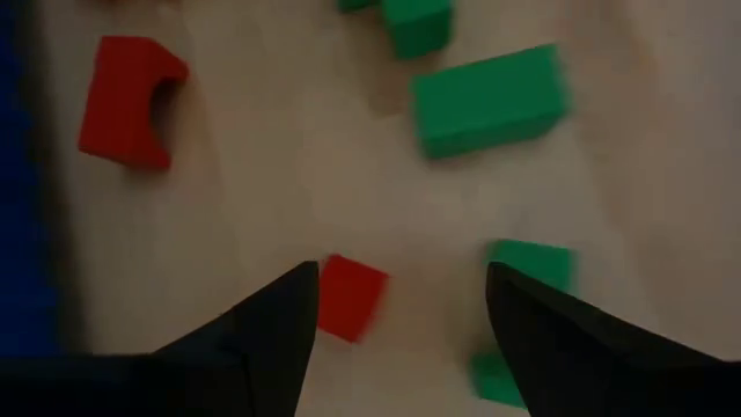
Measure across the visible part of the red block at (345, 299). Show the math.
Physical size ≈ 3.1 cm
Endpoints: (333, 332), (359, 263)
Apparent size = √((359 − 333)² + (332 − 263)²) = 74 px
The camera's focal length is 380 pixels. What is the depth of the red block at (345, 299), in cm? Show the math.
Distance = focal length × physical size ÷ apparent size = 380 × 3.1 ÷ 74 = 15.9 cm
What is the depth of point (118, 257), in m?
0.20
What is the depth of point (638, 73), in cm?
16.9
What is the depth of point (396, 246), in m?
0.17
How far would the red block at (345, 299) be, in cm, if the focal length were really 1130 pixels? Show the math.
Distance = focal length × physical size ÷ apparent size = 1130 × 3.1 ÷ 74 = 47.3 cm
